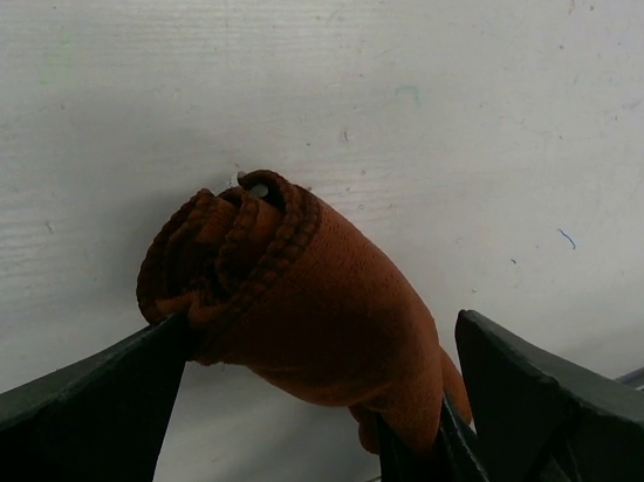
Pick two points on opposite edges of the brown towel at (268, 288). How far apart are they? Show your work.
True span ≈ 12.6 cm
Endpoints: (175, 214), (437, 423)
Span in the image = √((437 - 175)² + (423 - 214)²) = 335 px
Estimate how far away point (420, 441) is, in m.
0.181
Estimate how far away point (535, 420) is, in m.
0.088
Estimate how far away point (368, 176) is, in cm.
21.7
